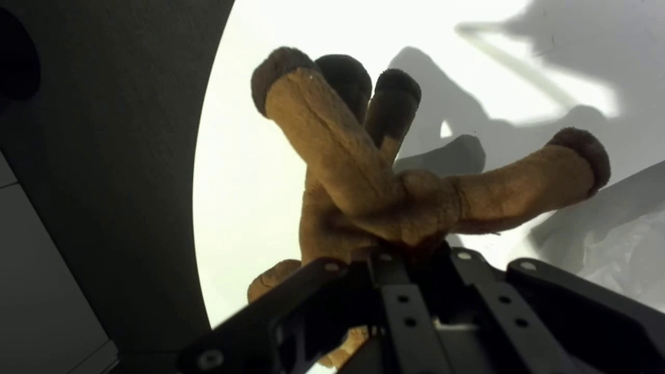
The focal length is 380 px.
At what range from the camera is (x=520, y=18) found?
248 mm

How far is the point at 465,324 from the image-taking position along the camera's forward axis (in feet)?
0.349

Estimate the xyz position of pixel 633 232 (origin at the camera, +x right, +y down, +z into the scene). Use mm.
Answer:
(174, 25, 222)

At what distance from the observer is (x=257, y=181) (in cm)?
37.8

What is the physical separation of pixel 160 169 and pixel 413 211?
149.9 centimetres

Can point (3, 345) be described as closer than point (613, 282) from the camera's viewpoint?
No

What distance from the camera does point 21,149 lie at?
1.673 meters

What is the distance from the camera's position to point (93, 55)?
4.529 feet

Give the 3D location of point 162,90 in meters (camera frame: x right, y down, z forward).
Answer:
(-0.600, -0.349, 1.332)

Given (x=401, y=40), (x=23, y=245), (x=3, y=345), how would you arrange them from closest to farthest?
(x=401, y=40), (x=3, y=345), (x=23, y=245)

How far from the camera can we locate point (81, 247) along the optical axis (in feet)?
5.868

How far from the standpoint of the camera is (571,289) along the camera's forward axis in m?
0.108

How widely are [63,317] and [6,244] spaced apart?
0.404m

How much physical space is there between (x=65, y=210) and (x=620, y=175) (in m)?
2.047

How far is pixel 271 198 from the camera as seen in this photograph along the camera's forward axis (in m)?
0.378

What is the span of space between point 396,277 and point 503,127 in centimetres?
20.2

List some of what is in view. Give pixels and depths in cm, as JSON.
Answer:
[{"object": "plush", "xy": [342, 156], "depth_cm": 12.9}]

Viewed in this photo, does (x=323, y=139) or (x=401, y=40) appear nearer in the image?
(x=323, y=139)
